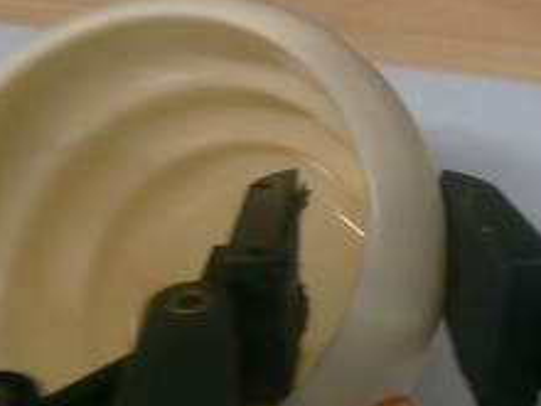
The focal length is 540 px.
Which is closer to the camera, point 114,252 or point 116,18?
point 116,18

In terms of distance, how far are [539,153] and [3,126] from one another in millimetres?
169

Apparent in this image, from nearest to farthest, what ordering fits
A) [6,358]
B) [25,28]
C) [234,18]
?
[234,18]
[6,358]
[25,28]

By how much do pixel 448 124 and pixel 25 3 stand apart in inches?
10.90

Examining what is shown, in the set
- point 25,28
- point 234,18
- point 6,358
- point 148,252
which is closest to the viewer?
point 234,18

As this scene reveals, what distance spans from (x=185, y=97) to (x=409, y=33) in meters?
0.150

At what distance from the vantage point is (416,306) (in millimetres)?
83

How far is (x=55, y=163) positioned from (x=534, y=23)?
0.701 feet

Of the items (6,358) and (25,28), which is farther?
(25,28)

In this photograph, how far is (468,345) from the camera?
0.265 ft

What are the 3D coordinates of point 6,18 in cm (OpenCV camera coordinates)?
(-16.1, -11.3, 33.6)

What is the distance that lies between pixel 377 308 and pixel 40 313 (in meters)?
0.110

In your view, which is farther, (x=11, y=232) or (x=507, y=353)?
(x=11, y=232)

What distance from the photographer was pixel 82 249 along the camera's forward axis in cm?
16.5

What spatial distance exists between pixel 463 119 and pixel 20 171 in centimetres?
15.2

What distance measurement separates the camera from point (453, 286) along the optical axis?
0.087 m

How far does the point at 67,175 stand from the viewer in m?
0.155

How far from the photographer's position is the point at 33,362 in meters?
0.147

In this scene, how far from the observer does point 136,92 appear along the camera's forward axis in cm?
14.4

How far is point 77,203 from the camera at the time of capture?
0.527ft

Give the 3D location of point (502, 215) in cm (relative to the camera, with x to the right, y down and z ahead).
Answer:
(3.8, 0.2, 8.4)

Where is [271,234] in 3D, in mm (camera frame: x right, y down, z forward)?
(0, 5, 82)

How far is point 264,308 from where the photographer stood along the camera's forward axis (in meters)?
0.076
